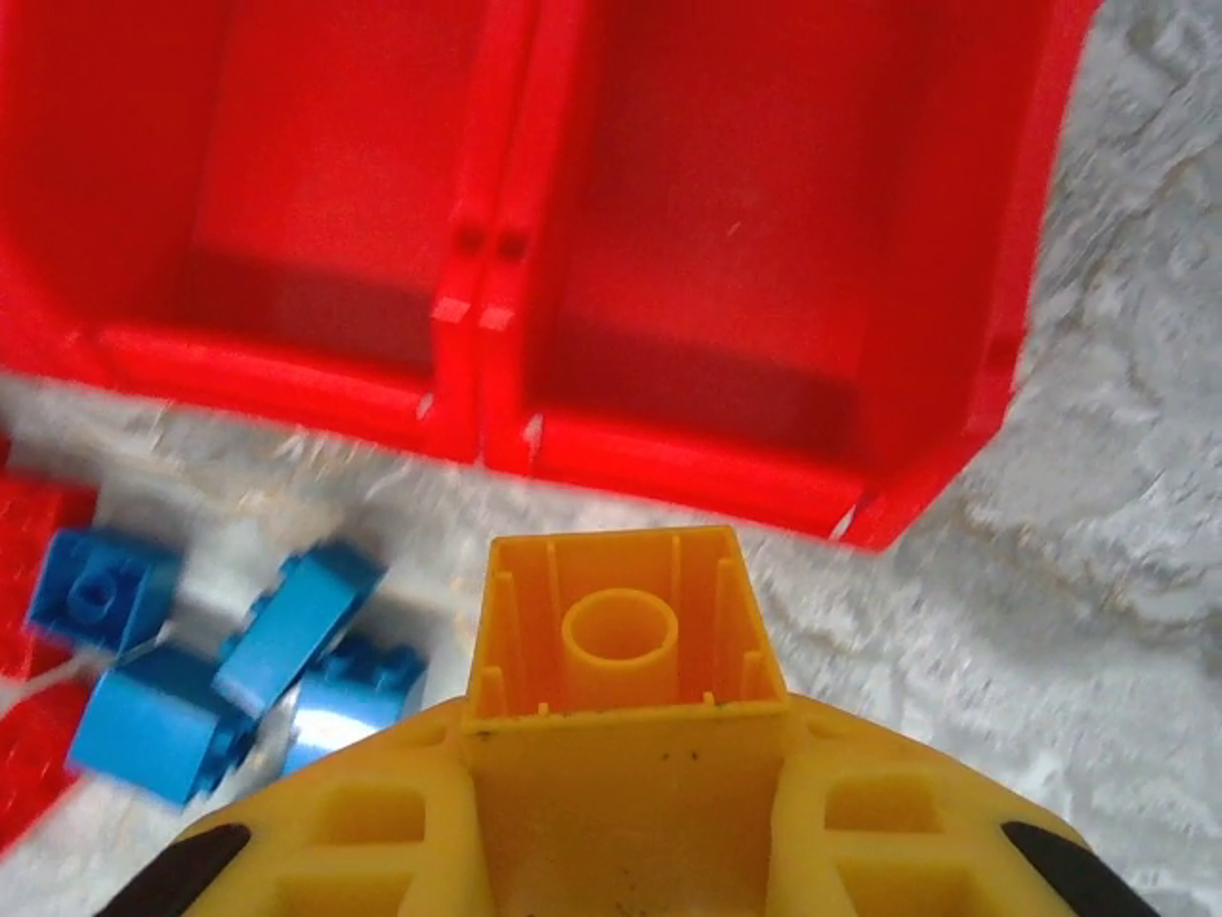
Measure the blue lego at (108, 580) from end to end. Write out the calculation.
Physical span ≈ 3.4 cm
Opposite edges: (88, 642), (123, 535)
Span in pixels = √((123 − 88)² + (642 − 535)²) = 113 px
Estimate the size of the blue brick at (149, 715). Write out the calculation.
Physical span ≈ 4.8 cm
Opposite edges: (94, 693), (244, 755)
Span in pixels = √((244 − 94)² + (755 − 693)²) = 162 px
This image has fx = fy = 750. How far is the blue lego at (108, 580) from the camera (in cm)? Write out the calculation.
Distance from the camera = focal length × physical span ÷ span in pixels = 750 × 3.4 ÷ 113 = 22.6 cm
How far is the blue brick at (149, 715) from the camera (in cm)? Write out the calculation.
Distance from the camera = focal length × physical span ÷ span in pixels = 750 × 4.8 ÷ 162 = 22.2 cm
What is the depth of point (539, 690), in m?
0.098
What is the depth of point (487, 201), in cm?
16.2
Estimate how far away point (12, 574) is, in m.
0.230
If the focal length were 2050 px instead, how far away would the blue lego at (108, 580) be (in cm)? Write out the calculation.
Distance from the camera = focal length × physical span ÷ span in pixels = 2050 × 3.4 ÷ 113 = 61.7 cm
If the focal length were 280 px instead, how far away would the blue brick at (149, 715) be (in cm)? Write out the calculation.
Distance from the camera = focal length × physical span ÷ span in pixels = 280 × 4.8 ÷ 162 = 8.3 cm
